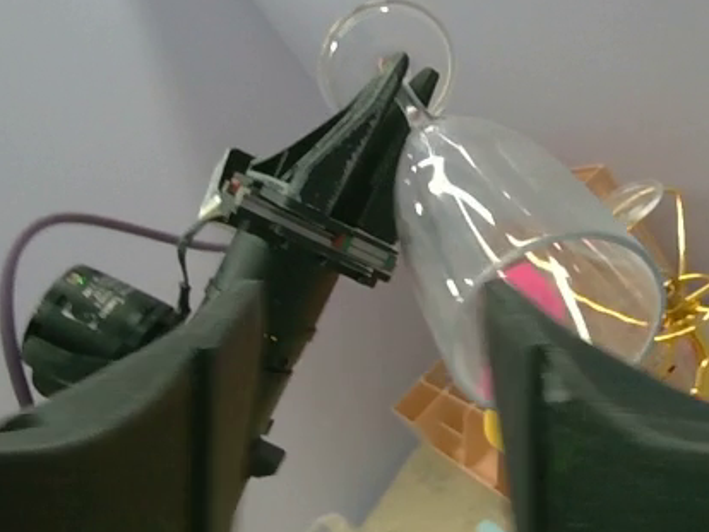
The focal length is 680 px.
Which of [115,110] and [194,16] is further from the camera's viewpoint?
[194,16]

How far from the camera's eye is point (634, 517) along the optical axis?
0.285ft

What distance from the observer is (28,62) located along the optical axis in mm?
902

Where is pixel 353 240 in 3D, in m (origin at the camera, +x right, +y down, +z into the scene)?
(0.000, -0.012, 0.300)

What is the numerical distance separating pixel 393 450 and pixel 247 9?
0.747 meters

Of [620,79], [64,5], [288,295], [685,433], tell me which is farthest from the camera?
[64,5]

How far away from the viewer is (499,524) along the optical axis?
0.810 metres

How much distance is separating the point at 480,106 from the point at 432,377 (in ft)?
1.340

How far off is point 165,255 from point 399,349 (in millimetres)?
413

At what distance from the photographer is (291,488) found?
3.246 ft

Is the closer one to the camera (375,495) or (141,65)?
(141,65)

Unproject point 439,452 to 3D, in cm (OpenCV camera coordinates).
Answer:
(11.9, 25.9, 95.5)

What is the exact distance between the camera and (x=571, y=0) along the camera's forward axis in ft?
2.452

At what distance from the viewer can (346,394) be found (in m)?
1.066

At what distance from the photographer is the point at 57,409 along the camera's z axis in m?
0.080

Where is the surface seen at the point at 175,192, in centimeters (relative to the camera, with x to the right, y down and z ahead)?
(-25.9, -10.8, 98.1)

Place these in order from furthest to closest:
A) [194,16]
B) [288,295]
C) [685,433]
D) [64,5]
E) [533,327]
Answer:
[194,16]
[64,5]
[288,295]
[533,327]
[685,433]

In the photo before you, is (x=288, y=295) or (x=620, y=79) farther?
(x=620, y=79)

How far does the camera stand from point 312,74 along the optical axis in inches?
43.80

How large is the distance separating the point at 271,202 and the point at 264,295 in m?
0.045

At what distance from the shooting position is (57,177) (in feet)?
2.970

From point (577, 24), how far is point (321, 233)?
603 mm

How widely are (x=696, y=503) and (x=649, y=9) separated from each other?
75.2 cm
